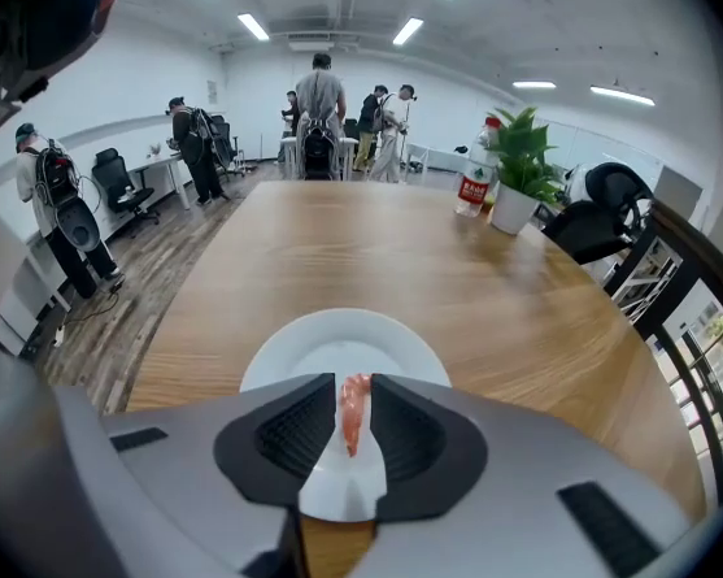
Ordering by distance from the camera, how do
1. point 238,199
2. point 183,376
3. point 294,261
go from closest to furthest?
1. point 183,376
2. point 294,261
3. point 238,199

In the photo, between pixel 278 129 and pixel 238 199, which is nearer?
pixel 238 199

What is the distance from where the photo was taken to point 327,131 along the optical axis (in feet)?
4.846

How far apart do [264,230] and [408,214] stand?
33.9cm

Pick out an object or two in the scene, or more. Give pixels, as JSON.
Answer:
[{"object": "shrimp", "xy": [352, 420]}, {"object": "white plate", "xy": [321, 346]}]

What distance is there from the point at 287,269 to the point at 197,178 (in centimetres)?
322.8

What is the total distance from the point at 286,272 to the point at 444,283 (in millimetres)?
237

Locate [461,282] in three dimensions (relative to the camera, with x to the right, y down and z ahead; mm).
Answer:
(157, -9, 292)

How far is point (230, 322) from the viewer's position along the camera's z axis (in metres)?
0.203

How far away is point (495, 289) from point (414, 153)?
351.0 centimetres

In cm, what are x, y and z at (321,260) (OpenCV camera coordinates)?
(-6.3, -4.5, 30.2)

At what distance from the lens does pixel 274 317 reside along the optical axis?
0.712ft

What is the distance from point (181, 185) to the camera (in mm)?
1809

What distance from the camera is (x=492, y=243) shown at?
15.96 inches

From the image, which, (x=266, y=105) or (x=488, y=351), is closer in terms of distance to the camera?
(x=488, y=351)

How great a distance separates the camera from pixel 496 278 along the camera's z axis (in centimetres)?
30.8

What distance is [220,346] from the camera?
17.9cm

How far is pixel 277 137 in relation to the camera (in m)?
4.071
